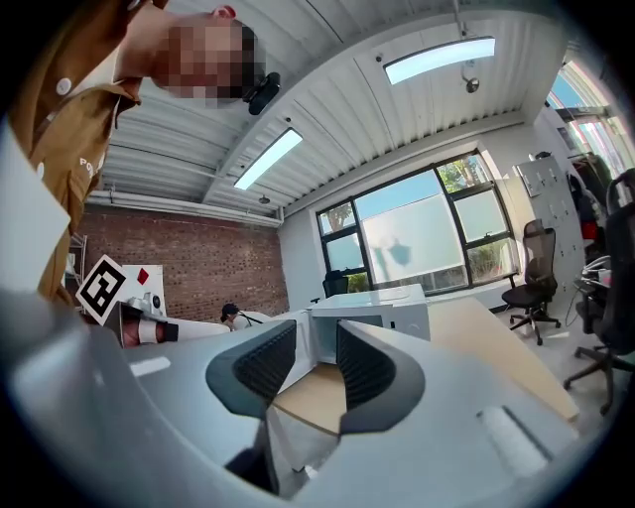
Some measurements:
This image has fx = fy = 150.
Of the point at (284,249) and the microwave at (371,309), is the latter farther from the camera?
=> Nope.
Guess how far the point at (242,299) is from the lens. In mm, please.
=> ~2784mm.
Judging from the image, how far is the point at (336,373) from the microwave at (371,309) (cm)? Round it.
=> ~28cm.
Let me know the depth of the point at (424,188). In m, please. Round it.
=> ~2.20m.
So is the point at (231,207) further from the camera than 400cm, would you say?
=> Nope.
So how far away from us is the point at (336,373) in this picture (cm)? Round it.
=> ~46cm.
